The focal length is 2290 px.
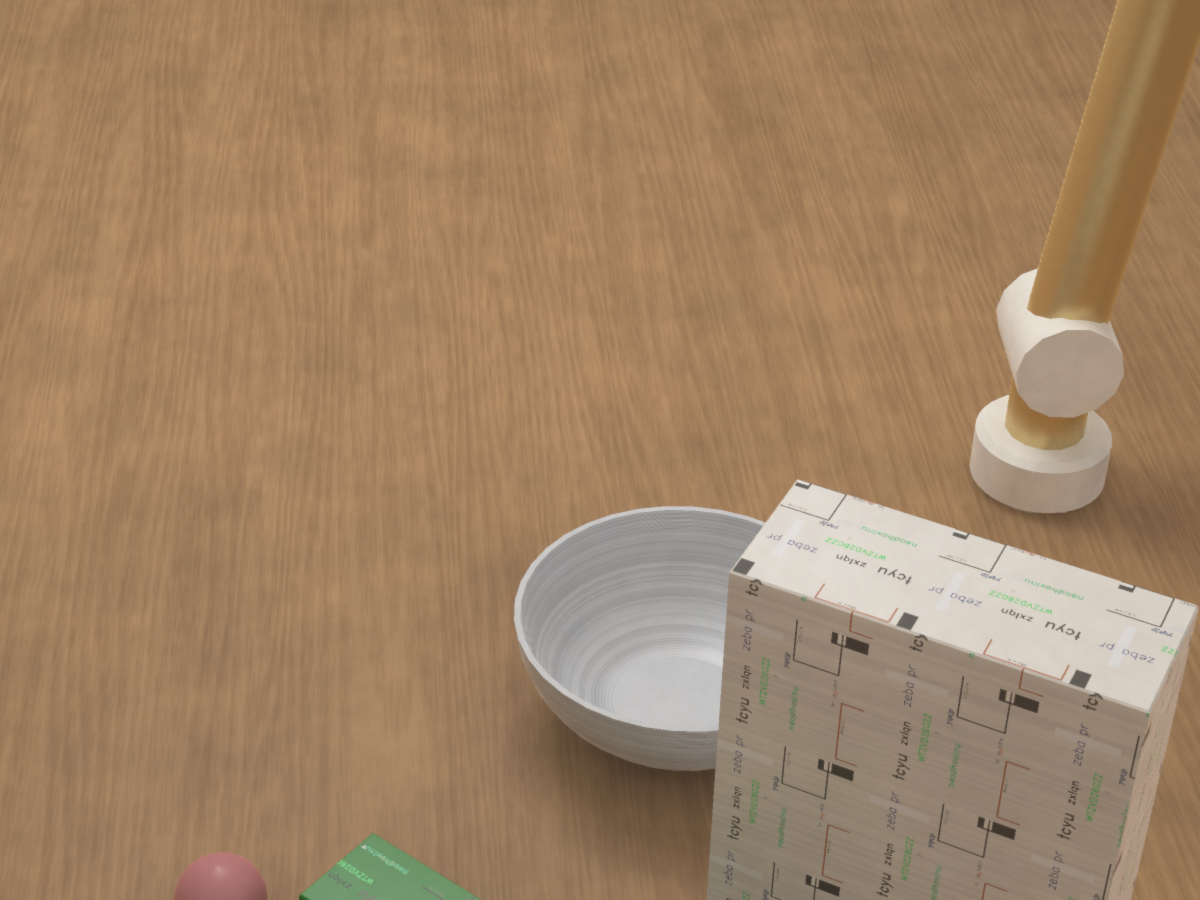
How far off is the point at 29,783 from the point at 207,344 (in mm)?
366

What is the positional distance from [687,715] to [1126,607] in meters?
0.314

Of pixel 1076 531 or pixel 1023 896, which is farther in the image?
pixel 1076 531

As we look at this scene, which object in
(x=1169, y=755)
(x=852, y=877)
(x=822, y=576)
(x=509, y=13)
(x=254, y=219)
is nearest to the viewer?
(x=822, y=576)

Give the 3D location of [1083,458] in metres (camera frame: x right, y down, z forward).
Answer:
(0.260, 0.005, 1.231)

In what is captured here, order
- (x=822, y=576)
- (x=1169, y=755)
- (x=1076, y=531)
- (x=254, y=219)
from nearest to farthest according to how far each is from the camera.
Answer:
(x=822, y=576) < (x=1169, y=755) < (x=1076, y=531) < (x=254, y=219)

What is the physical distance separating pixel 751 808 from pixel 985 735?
120mm

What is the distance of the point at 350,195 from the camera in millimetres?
1504

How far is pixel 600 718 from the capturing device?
3.380ft

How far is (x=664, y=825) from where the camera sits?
105.7 cm

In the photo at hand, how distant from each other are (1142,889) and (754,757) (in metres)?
0.235

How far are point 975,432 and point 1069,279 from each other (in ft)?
0.390

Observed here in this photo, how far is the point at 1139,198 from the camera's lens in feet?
3.762

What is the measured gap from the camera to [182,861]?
103.4 centimetres

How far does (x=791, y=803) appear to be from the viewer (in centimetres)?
90.9

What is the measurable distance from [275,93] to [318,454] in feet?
1.399

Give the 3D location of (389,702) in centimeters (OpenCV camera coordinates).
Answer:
(-10.3, 12.3, 112.0)

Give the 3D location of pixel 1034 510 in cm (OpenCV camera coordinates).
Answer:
(23.6, 3.3, 124.2)

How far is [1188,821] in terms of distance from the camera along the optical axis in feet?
3.497

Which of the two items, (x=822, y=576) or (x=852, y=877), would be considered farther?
(x=852, y=877)

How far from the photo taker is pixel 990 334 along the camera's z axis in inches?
54.63

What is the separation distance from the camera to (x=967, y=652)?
0.824 meters

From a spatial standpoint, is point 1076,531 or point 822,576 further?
point 1076,531
